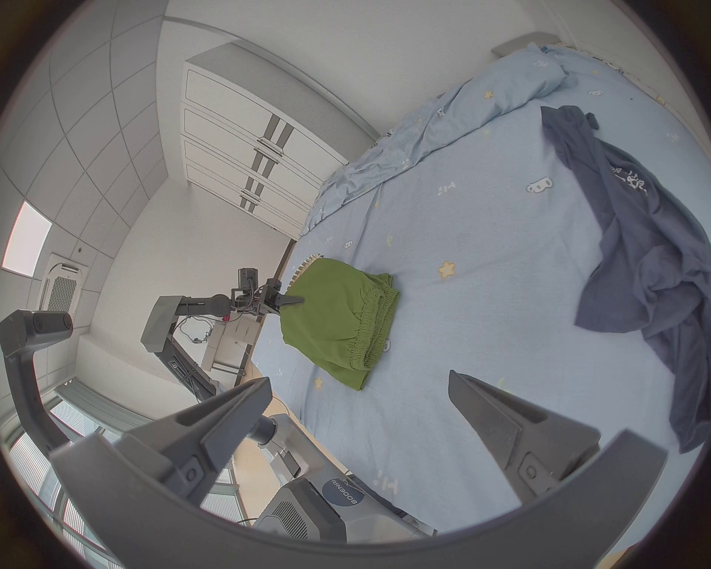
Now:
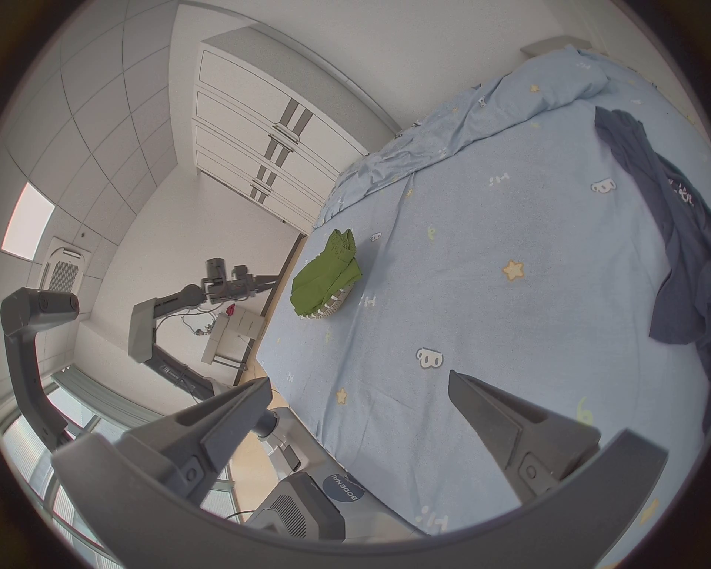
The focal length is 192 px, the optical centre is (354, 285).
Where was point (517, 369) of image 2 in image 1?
[444, 353]
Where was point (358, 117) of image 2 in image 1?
[337, 128]
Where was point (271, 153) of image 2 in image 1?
[257, 166]
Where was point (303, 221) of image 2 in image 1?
[292, 228]
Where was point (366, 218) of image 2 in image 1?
[342, 227]
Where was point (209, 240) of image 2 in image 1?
[202, 250]
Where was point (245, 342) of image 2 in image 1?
[242, 348]
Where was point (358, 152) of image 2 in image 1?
[338, 162]
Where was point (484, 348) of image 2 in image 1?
[419, 336]
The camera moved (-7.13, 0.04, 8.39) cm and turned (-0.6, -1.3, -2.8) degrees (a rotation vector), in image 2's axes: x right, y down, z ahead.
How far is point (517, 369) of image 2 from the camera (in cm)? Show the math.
Match in image 1: (444, 353)
Lens distortion: too large to triangulate
Depth: about 19.3 cm
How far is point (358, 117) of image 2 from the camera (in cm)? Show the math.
Match in image 1: (337, 128)
Lens distortion: too large to triangulate
Depth: about 114.9 cm
